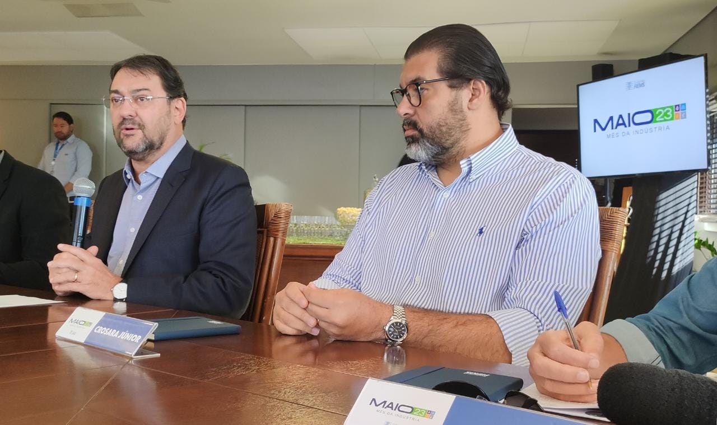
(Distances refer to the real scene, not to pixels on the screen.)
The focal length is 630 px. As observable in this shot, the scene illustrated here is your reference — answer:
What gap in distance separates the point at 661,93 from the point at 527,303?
225 cm

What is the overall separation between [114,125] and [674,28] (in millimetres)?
5396

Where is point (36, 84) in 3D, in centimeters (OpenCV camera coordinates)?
(-418, -166, 812)

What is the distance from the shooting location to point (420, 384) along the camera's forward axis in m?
0.65

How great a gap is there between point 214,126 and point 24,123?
98.1 inches

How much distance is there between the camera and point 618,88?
3.32 metres

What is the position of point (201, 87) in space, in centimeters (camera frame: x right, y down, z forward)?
(-198, -157, 790)

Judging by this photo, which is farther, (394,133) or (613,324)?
(394,133)

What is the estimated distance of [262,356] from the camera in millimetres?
836

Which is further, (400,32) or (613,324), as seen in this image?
(400,32)

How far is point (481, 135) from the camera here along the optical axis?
1679 mm

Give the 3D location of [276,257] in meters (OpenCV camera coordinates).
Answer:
(-0.23, 0.13, 1.78)

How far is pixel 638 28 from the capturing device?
5.75 meters

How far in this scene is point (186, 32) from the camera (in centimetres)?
632

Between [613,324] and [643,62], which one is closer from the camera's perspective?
[613,324]

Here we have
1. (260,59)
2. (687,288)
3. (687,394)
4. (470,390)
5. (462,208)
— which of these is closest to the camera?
(687,394)

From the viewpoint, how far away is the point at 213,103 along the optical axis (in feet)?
26.0

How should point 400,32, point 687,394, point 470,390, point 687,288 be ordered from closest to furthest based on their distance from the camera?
point 687,394 → point 470,390 → point 687,288 → point 400,32

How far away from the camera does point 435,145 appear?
163cm

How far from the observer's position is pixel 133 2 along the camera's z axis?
208 inches

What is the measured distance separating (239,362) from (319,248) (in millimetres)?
2584

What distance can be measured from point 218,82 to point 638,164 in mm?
5818

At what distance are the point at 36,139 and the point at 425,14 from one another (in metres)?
5.46
